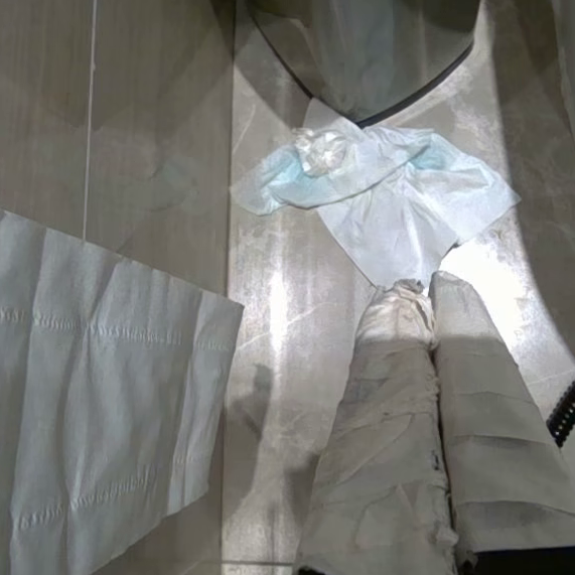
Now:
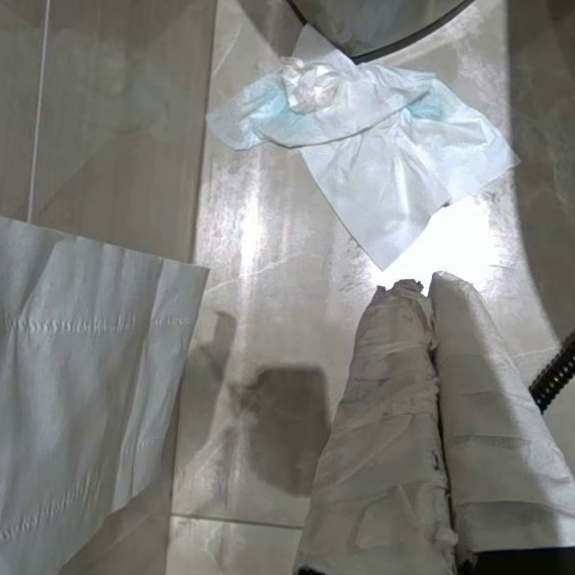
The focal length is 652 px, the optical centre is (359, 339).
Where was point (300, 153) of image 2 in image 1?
[317, 212]
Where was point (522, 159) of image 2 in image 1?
[522, 197]
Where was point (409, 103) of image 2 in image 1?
[412, 157]
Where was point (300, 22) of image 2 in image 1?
[307, 97]
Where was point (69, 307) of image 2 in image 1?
[127, 317]
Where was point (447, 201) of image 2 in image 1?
[456, 242]
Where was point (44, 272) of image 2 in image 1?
[108, 285]
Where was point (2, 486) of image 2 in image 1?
[82, 459]
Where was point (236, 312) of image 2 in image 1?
[270, 363]
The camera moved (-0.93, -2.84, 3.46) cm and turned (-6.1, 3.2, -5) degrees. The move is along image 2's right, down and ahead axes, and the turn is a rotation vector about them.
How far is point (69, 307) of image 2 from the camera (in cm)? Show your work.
Match in image 1: (127, 317)
Lens distortion: small
Without the rotation = (127, 317) rotated by (6.1, -3.2, 5) degrees = (88, 223)
Shift in y = 223 − 307 = -84 px
Pixels from centre = 223 − 339 = -116 px
Depth = (focal length × move down − pixels from centre × move ahead) / shift = (652 × (-2.84) − (-116) × 3.46) / (-84) = (-1851.68 − (-401.36)) / (-84) = -1450.32 / (-84) = 17.3 cm
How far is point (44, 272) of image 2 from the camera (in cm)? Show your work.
Match in image 1: (108, 285)
Lens distortion: small
Without the rotation = (108, 285) rotated by (6.1, -3.2, 5) degrees = (70, 188)
Shift in y = 188 − 272 = -84 px
Pixels from centre = 188 − 339 = -151 px
Depth = (focal length × move down − pixels from centre × move ahead) / shift = (652 × (-2.84) − (-151) × 3.46) / (-84) = (-1851.68 − (-522.46)) / (-84) = -1329.22 / (-84) = 15.8 cm
